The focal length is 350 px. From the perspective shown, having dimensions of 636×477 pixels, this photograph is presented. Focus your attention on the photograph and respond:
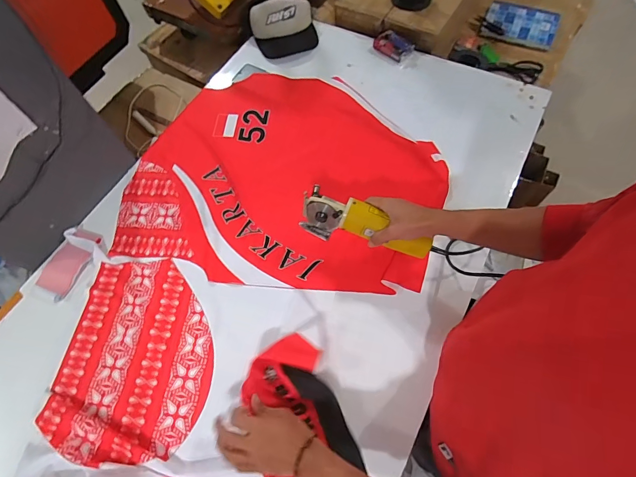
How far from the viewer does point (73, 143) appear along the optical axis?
71.1 centimetres

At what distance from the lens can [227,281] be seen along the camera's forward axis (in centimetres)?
69.2

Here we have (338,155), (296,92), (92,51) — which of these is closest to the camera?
(338,155)

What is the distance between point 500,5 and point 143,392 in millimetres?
1329

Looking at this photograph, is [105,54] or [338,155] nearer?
[338,155]

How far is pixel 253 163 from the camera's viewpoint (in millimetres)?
816

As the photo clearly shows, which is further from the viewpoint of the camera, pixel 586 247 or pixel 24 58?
pixel 24 58

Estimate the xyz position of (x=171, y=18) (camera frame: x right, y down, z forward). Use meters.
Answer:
(-0.513, -0.773, 1.233)

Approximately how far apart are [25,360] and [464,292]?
0.824m

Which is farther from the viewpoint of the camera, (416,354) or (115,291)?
(115,291)

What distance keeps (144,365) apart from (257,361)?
22.0 cm

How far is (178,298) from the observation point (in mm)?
681

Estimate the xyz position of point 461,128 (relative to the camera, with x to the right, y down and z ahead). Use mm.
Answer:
(340, -260, 832)

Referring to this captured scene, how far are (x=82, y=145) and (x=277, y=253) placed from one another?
464mm

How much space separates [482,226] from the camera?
1.778 feet

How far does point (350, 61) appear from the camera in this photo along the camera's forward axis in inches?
36.19

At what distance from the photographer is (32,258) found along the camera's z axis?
2.302ft

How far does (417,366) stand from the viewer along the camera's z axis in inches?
24.29

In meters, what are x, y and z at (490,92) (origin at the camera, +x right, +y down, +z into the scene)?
(0.404, -0.341, 0.821)

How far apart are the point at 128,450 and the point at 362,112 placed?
2.651 feet

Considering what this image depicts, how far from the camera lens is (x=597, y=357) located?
0.242 meters

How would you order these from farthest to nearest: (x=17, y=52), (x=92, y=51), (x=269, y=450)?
(x=92, y=51) → (x=17, y=52) → (x=269, y=450)

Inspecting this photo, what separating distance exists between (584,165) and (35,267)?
92.83 inches
